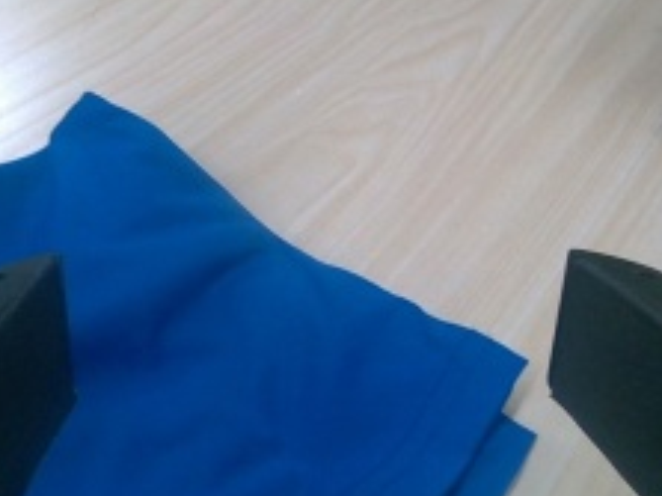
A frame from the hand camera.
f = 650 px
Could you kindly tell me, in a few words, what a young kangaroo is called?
A joey
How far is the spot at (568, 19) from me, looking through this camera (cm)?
36.2 cm
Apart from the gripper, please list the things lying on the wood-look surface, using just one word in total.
Cloth
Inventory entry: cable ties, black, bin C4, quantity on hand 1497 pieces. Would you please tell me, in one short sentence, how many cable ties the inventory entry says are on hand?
The entry lists 1497 pieces on hand.
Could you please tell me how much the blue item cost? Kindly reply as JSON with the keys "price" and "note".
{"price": null, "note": "I'm sorry, the price can't be told from the photo."}
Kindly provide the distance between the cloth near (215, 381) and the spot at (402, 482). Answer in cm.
6.2 cm
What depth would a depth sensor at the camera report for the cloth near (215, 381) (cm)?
19.8 cm
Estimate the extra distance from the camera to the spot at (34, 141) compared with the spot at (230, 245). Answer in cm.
4.5 cm
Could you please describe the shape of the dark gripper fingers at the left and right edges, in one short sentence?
They are blocky, with flat faces and angled edges.
